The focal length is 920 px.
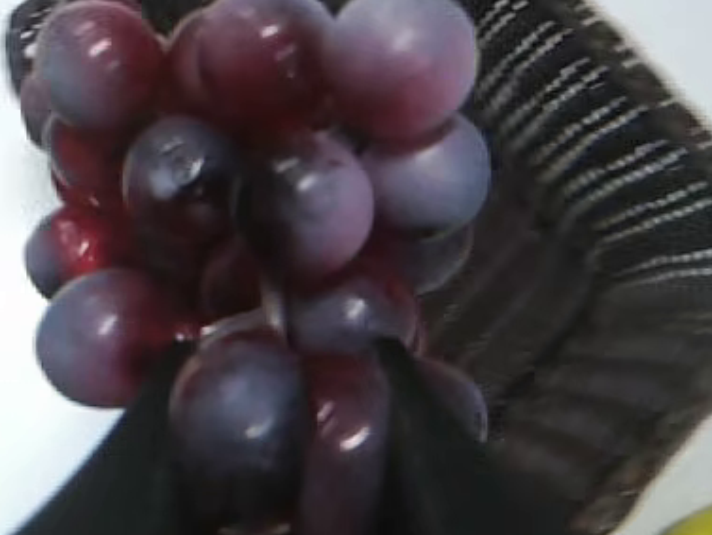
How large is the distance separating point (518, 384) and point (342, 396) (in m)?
0.33

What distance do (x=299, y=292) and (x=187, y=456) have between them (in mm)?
30

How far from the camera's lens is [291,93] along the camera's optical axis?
116 mm

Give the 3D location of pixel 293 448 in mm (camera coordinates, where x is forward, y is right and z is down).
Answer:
(99, -7, 19)

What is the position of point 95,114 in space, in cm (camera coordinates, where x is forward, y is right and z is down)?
(12.4, -3.6, -2.1)

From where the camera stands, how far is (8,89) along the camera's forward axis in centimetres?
42.2

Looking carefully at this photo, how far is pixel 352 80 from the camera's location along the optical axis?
11.4cm

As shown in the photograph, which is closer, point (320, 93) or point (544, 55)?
point (320, 93)

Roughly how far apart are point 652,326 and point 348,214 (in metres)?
0.31

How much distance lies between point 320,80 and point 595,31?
0.871ft

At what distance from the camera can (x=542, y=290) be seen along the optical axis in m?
0.43

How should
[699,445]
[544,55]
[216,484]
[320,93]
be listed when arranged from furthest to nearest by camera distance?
[699,445]
[544,55]
[320,93]
[216,484]

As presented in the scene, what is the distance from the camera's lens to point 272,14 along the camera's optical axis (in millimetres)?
116

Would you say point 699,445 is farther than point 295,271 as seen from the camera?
Yes

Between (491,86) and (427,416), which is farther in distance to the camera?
(491,86)

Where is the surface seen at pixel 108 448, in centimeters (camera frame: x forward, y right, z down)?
(9.1, -2.4, 1.8)

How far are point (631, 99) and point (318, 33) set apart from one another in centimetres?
27.1

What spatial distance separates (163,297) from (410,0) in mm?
52

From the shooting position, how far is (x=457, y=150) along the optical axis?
0.12m

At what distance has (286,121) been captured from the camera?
0.388 feet

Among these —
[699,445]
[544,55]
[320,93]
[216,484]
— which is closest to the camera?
[216,484]

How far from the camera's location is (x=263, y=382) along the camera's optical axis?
100mm

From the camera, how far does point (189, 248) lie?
0.407 ft
